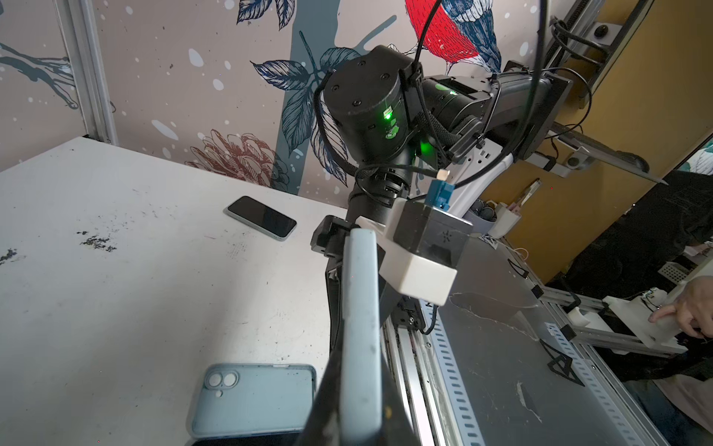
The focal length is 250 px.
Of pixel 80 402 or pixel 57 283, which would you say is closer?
pixel 80 402

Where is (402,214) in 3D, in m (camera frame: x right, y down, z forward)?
(0.027, -0.002, 0.142)

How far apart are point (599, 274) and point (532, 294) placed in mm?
976

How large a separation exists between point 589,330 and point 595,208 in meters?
0.543

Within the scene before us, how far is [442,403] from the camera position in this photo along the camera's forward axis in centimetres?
41.0

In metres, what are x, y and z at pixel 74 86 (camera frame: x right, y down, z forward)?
(-0.630, -0.274, 0.562)

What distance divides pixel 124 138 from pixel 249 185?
0.345 meters

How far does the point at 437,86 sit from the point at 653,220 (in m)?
1.787

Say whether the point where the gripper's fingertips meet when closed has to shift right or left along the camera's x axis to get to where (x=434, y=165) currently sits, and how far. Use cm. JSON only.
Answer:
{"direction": "right", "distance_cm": 8.1}

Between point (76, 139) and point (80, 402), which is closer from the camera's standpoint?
point (80, 402)

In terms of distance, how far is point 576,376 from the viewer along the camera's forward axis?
0.552 meters

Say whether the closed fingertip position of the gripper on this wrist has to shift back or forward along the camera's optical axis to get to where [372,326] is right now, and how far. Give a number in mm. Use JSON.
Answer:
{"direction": "back", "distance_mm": 22}

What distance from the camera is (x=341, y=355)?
7.9cm

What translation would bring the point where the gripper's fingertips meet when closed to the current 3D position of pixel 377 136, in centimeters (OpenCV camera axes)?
(1.8, -10.9, 10.1)

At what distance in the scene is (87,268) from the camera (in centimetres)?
37.7

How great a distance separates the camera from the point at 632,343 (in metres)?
0.692

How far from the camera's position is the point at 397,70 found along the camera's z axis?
0.183 m

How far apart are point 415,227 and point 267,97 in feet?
2.018

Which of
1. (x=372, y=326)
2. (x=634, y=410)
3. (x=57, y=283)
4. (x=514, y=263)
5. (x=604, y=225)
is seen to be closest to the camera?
(x=372, y=326)

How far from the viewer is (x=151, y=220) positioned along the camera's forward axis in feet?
1.583

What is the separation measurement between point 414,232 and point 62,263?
527mm

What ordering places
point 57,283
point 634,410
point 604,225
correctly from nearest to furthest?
point 57,283 < point 634,410 < point 604,225

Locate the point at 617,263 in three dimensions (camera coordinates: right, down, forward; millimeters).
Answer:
(1410, 231, 1348)

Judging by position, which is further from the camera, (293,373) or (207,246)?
(207,246)

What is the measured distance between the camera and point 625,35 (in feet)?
1.462

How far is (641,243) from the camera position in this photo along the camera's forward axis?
1.321 m

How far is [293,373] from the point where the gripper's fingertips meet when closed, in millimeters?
331
